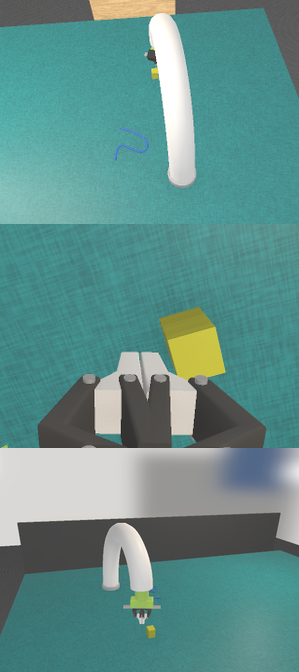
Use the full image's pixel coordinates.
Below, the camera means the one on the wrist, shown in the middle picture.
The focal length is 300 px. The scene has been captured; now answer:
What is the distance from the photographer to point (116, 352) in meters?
0.199

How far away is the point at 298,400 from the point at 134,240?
0.520ft

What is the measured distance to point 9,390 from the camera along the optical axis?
202 millimetres

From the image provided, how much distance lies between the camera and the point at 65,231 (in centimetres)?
16.4

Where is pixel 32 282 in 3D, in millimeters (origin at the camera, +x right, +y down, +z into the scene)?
(-70, -32, 174)

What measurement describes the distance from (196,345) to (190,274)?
4.5cm

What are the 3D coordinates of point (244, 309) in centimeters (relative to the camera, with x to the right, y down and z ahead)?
(5.8, -1.7, 19.6)

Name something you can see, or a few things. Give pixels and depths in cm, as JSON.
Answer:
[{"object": "block", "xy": [192, 344], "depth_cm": 16.5}]

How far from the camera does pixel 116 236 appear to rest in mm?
169

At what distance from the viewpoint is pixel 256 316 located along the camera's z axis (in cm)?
19.9

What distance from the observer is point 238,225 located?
6.86 inches

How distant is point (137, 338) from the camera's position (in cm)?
19.6

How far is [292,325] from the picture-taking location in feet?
0.668
